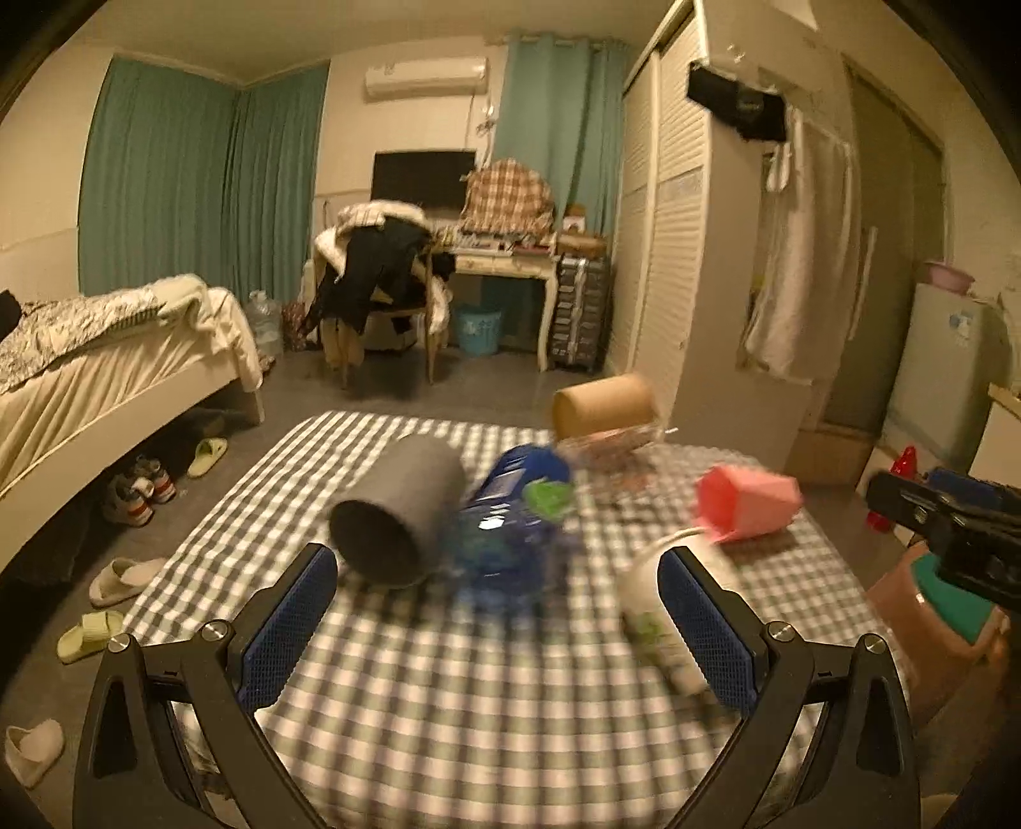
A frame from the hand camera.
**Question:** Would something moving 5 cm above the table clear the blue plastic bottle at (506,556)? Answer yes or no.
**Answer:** no

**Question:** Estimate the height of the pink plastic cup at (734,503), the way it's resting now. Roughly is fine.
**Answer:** Its top is 6 cm up.

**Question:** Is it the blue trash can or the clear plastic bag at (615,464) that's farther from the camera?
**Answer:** The blue trash can, it's more distant.

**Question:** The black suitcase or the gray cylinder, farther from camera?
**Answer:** The black suitcase is more distant.

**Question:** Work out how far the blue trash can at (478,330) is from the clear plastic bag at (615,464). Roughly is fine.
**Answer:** My estimate is 228 cm.

